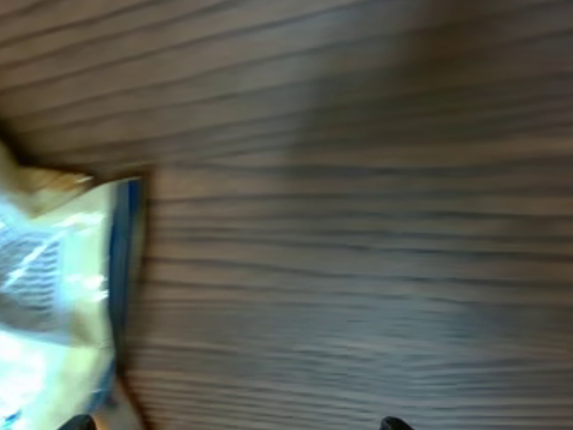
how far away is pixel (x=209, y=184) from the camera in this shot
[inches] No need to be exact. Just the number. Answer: 7
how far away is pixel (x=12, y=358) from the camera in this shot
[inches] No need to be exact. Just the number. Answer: 7
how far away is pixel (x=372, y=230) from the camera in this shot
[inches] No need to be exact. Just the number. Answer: 7
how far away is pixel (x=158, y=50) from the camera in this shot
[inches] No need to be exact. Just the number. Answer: 6
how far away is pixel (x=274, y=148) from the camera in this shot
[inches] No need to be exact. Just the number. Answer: 7
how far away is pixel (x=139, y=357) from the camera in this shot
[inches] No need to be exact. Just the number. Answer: 8
